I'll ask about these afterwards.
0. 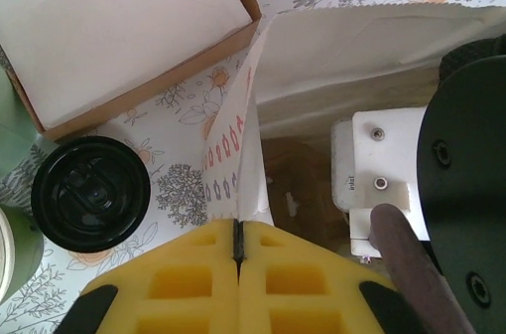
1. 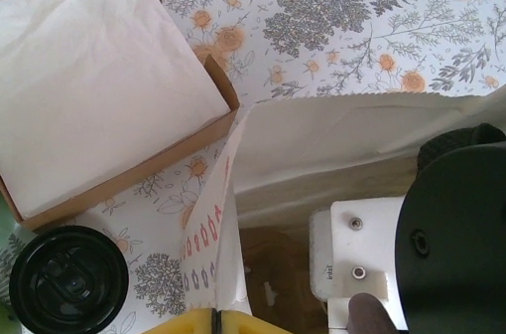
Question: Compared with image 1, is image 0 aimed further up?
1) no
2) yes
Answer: 1

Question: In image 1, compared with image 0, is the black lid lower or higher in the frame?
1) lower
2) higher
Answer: 1

